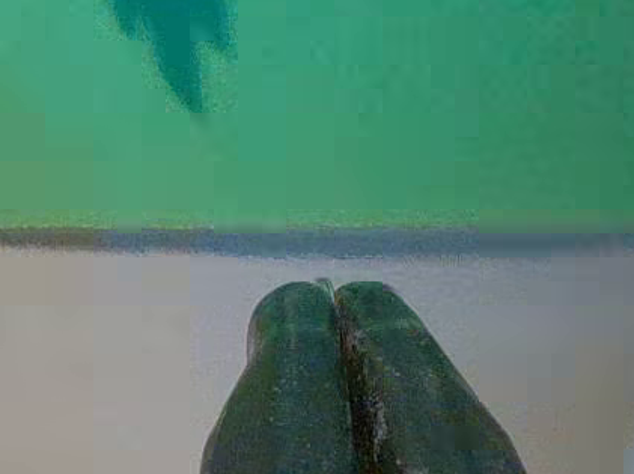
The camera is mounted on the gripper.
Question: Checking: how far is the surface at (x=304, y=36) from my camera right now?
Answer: ~301 millimetres

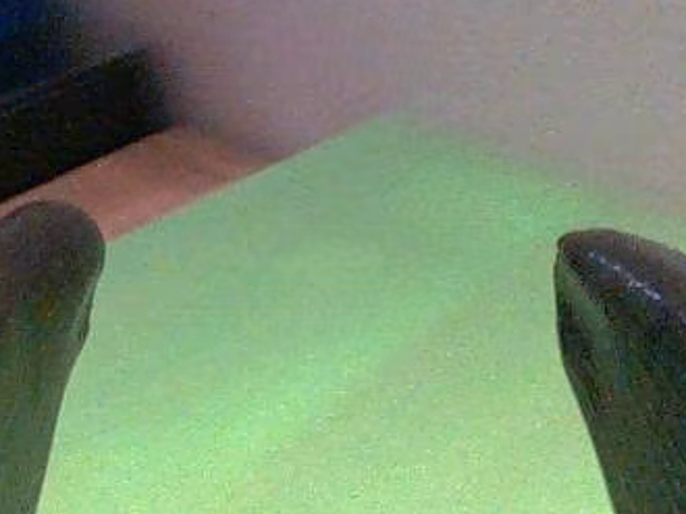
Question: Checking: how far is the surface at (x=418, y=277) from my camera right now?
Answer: ~495 millimetres

